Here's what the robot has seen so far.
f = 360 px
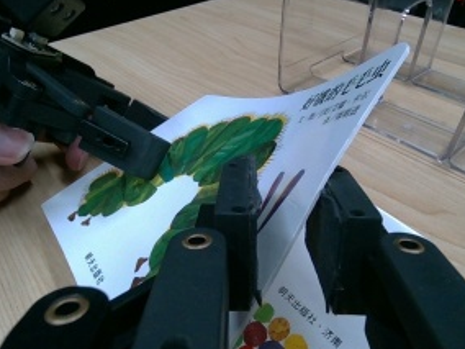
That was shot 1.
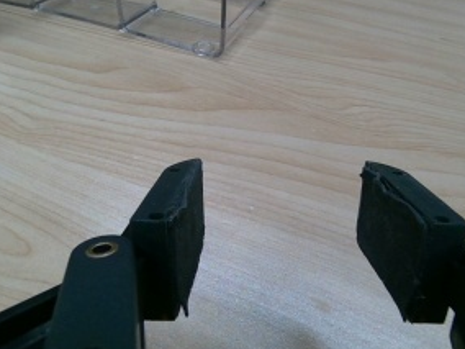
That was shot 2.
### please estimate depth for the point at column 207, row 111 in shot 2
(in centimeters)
21.0

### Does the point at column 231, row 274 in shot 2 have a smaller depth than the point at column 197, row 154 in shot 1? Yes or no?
yes

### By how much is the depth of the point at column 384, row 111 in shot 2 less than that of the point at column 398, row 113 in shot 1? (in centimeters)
8.1

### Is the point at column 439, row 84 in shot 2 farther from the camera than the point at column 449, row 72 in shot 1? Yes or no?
no

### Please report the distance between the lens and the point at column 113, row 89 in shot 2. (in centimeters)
22.3

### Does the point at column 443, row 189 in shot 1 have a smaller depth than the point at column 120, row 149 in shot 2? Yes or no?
no

